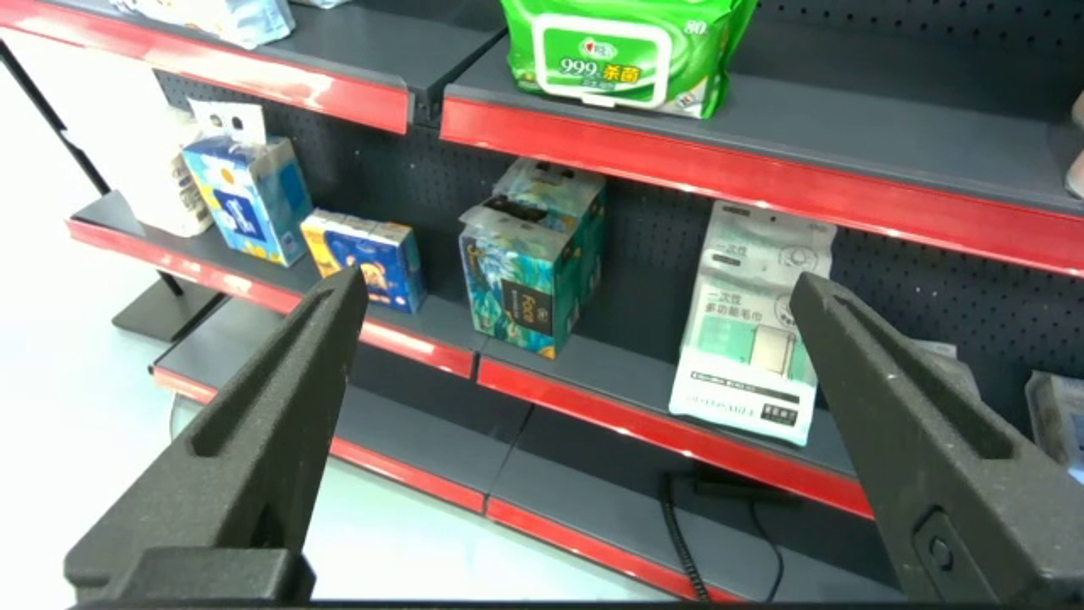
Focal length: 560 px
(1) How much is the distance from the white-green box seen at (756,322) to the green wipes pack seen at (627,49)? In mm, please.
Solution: 404
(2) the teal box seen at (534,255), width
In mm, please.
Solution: 144
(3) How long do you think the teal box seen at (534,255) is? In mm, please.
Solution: 204
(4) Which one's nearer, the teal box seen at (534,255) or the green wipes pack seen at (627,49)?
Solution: green wipes pack
